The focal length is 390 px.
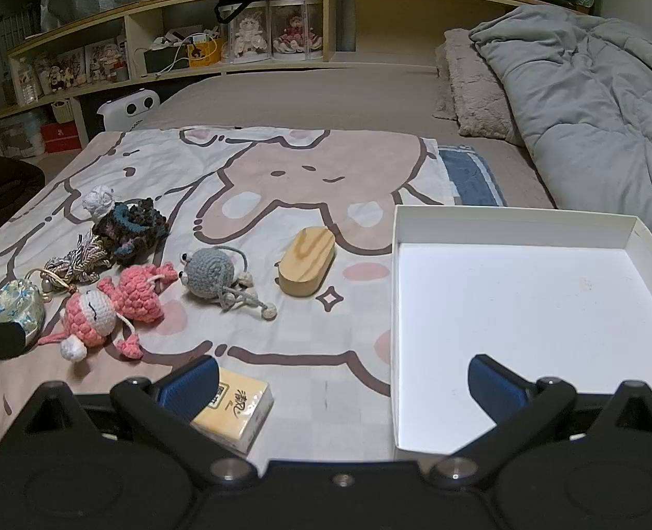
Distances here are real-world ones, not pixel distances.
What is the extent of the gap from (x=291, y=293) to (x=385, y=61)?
1.056 m

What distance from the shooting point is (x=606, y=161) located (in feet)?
1.470

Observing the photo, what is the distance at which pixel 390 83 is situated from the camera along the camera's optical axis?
3.226 ft

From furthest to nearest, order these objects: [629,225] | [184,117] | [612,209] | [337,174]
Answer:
1. [184,117]
2. [337,174]
3. [612,209]
4. [629,225]

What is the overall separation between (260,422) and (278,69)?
3.718ft

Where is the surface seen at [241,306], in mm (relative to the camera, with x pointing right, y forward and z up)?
(-84, 376, -41)

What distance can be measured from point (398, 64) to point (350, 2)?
339mm

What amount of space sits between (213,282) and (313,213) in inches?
7.17

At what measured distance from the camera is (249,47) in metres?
1.146

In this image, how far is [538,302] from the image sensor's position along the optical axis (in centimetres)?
34.7

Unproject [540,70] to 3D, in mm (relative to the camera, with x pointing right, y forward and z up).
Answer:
(428, 616, 394)

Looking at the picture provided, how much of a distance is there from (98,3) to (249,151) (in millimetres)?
1440

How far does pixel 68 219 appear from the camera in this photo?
485 millimetres

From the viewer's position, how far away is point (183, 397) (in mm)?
104

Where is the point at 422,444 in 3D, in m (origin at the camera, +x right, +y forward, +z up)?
(0.069, 0.252, -0.131)

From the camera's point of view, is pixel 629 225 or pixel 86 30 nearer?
pixel 629 225

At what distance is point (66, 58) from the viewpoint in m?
1.214

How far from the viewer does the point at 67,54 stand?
1.208 meters

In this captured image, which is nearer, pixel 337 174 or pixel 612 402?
pixel 612 402

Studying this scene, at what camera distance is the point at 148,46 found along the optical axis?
116.7cm

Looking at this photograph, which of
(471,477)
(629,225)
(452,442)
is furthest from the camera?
(629,225)

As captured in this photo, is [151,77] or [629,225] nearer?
[629,225]

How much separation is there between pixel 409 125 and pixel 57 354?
2.526 feet
